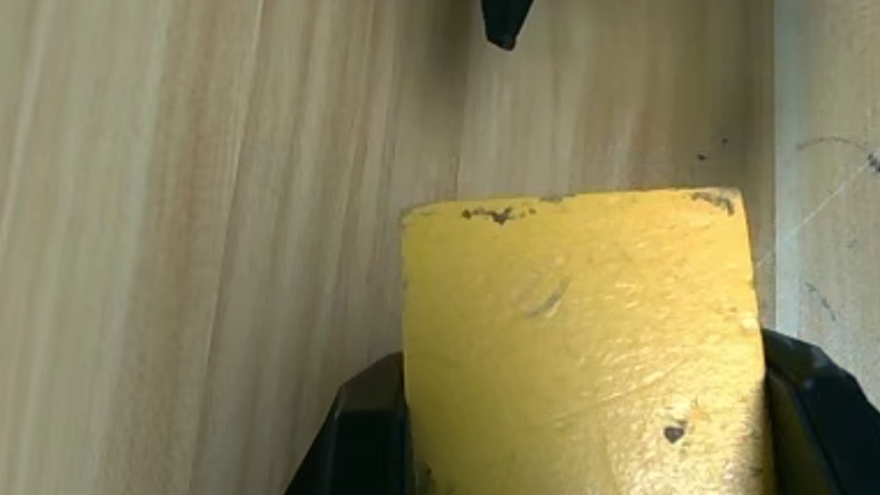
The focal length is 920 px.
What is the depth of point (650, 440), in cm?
10.7
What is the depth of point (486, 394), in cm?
11.1
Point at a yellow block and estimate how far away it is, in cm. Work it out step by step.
Position in the image: (585, 348)
Opposite edges: (407, 373), (760, 352)
Apparent size = √((760 - 407)² + (373 - 352)²) = 354 px
Physical size ≈ 4.3 cm
Depth = focal length · physical size / apparent size = 920 · 4.3 / 354 = 11.2 cm
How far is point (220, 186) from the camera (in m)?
0.237
